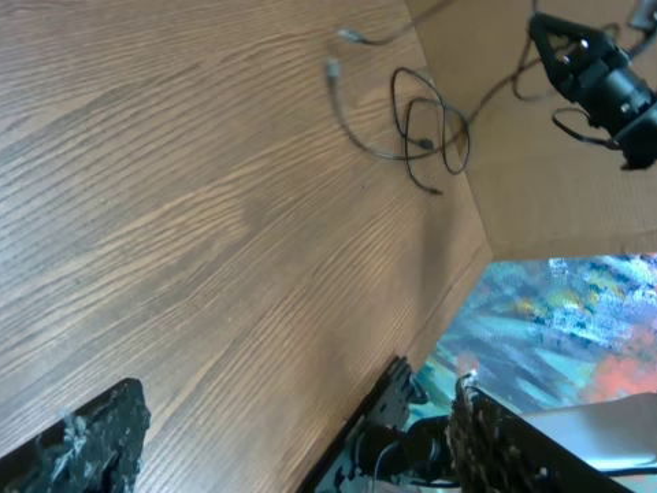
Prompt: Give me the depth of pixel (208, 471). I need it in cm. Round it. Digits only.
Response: 45

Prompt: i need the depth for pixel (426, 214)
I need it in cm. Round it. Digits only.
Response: 80

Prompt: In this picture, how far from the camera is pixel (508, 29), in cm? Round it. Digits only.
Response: 75

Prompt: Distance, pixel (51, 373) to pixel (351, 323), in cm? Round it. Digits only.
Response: 38

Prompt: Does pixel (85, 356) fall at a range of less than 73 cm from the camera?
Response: Yes

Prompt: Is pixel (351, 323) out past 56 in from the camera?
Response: No

